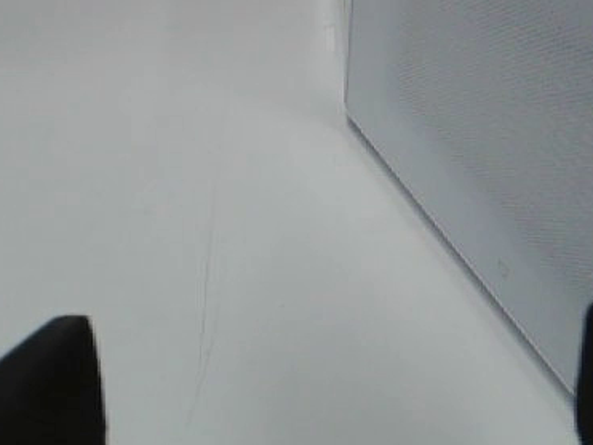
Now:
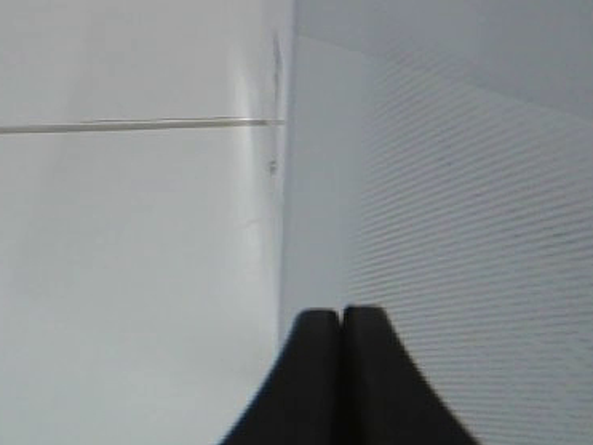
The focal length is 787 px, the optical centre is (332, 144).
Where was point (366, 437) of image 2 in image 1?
on the gripper
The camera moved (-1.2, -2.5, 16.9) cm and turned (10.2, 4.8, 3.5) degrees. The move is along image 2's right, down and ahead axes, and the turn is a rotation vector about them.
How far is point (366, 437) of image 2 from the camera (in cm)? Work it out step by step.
In image 1: it moves with the camera, so can't triangulate
Estimated depth: about 8.4 cm
